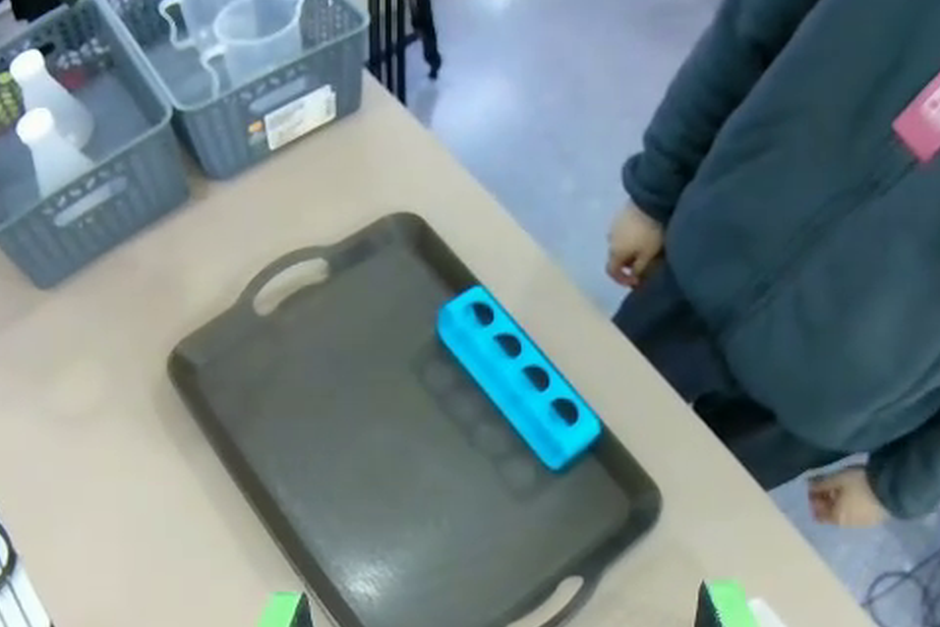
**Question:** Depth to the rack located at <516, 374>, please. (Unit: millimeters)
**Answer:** The camera sees the rack located at <516, 374> at a depth of 595 mm.

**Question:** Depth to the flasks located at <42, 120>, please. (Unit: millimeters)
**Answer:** The camera sees the flasks located at <42, 120> at a depth of 563 mm.

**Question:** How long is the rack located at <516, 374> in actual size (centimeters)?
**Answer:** Measured along its longest side, the rack located at <516, 374> is about 17 cm.

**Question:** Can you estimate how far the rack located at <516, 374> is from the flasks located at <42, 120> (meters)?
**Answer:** The rack located at <516, 374> lies at a distance from the flasks located at <42, 120> of about 0.53 m.

